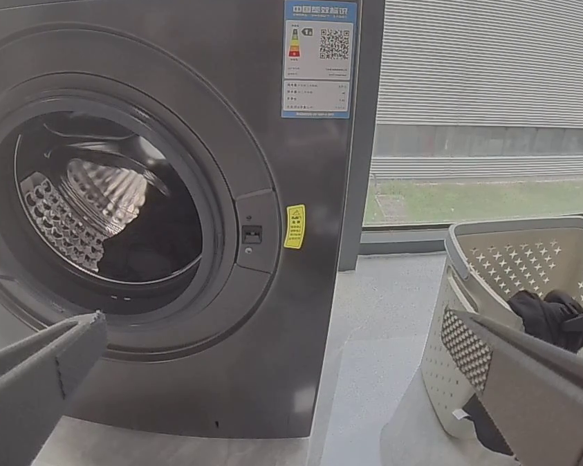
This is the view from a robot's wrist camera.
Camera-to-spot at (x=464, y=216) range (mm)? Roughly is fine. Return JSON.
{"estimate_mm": 1178}

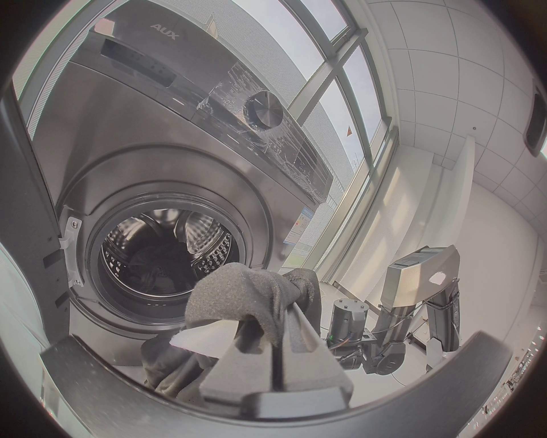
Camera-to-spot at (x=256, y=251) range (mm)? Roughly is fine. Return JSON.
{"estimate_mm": 348}

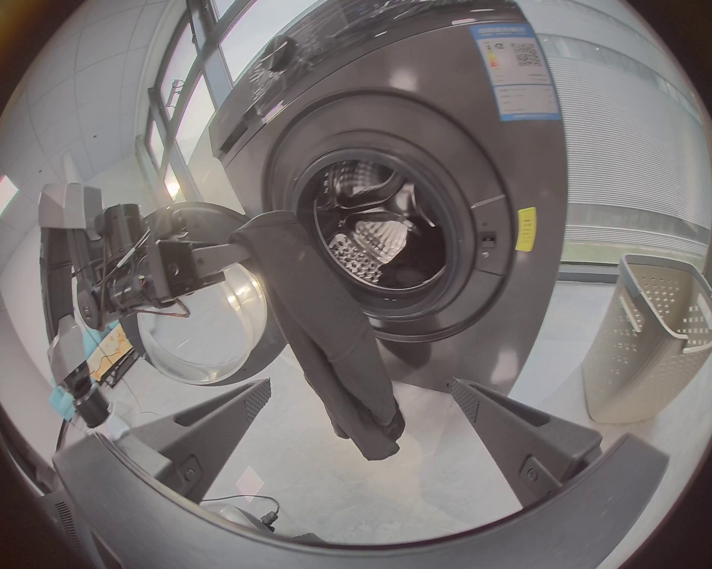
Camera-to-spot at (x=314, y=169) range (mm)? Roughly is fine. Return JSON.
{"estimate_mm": 263}

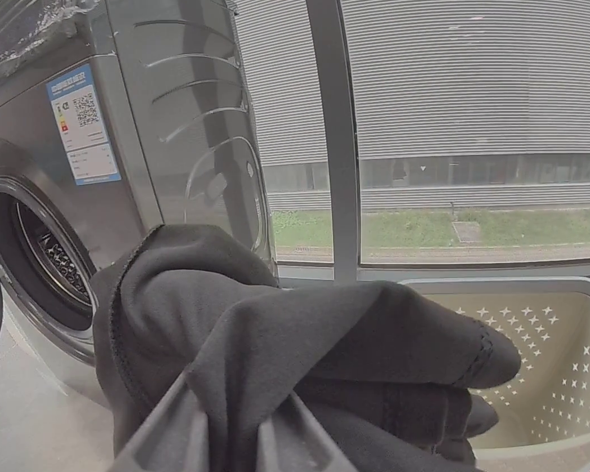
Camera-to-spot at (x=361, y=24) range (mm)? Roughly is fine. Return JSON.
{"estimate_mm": 591}

